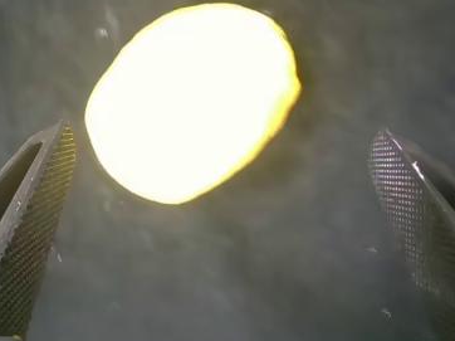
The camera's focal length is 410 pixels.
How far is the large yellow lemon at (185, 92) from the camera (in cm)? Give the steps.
Real size ≈ 5.7 cm
Opposite edges: (132, 39), (252, 158)
Size in pixels = sqrt((252 - 132)^2 + (158 - 39)^2) = 169 px
Depth = focal length * real size / size in pixels = 410 * 5.7 / 169 = 13.8 cm
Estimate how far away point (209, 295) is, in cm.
20.8
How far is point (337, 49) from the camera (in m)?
0.16
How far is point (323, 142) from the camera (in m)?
0.17
